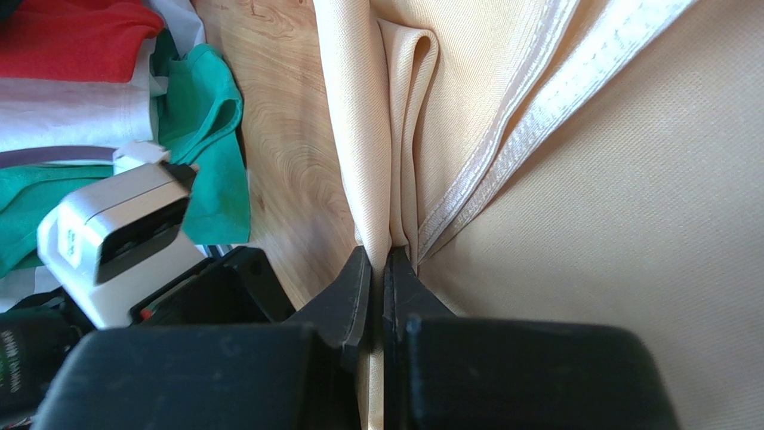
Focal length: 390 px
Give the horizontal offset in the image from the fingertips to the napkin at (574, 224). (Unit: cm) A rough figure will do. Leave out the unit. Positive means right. +5
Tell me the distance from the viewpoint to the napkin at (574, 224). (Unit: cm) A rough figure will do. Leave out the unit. 10
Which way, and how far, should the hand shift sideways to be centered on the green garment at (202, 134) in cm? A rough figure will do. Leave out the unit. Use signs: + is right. -14
